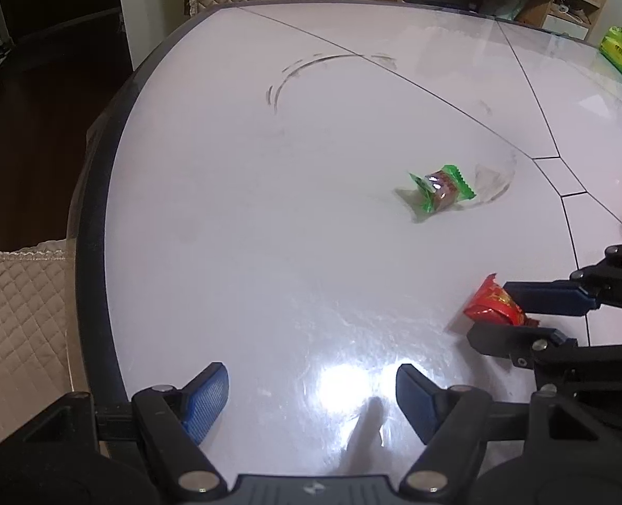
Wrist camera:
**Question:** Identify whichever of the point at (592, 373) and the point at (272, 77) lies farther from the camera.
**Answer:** the point at (272, 77)

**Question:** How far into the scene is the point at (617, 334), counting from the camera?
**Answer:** 21.0 cm

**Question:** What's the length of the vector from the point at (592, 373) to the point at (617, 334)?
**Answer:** 14.3 cm

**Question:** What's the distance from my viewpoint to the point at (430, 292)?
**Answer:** 21.5 cm

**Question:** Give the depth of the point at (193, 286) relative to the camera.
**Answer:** 20.3 cm

